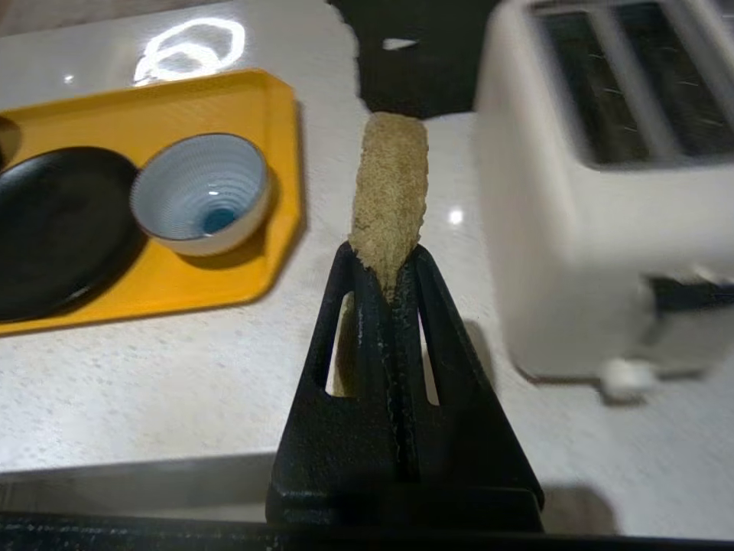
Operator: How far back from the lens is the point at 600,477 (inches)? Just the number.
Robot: 12.2
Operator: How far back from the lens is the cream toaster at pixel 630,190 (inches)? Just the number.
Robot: 9.0
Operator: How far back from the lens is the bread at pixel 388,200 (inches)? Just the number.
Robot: 4.8
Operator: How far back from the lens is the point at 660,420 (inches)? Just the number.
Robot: 12.7
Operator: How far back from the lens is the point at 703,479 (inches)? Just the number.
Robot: 11.9
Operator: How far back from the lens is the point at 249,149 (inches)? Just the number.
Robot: 16.4
